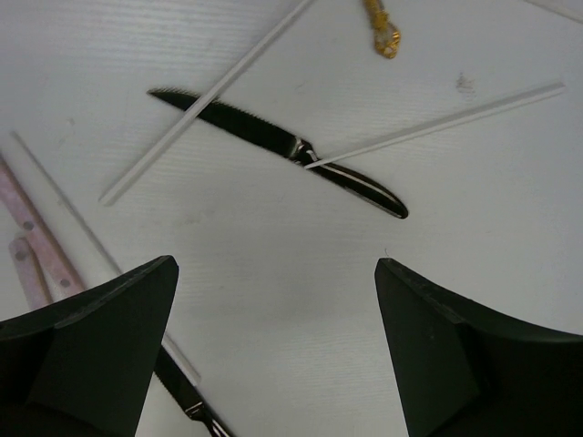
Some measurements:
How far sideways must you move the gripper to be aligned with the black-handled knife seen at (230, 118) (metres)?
About 0.036 metres left, I think.
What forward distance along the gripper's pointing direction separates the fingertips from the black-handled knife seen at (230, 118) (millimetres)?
133 millimetres.
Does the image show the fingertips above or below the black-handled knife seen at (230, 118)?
In the image, the fingertips are below the black-handled knife seen at (230, 118).
